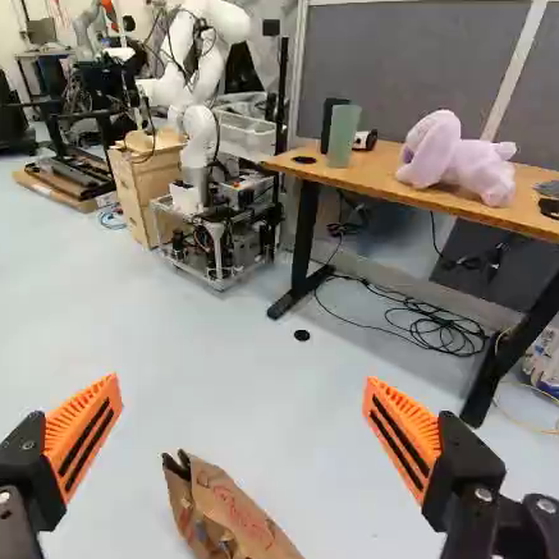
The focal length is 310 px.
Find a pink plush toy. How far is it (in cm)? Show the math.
Position in the image: (436, 156)
Endpoints: (406, 143), (513, 168)
Apparent size = √((513 - 406)² + (168 - 143)²) = 110 px
Real size ≈ 28.8 cm
Depth = focal length × real size / apparent size = 310 × 28.8 / 110 = 81.2 cm
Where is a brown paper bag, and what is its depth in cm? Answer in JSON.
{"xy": [243, 550], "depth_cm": 56.2}
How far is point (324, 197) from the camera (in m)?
1.65
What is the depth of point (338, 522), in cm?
86.9
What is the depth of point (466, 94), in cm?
113.7
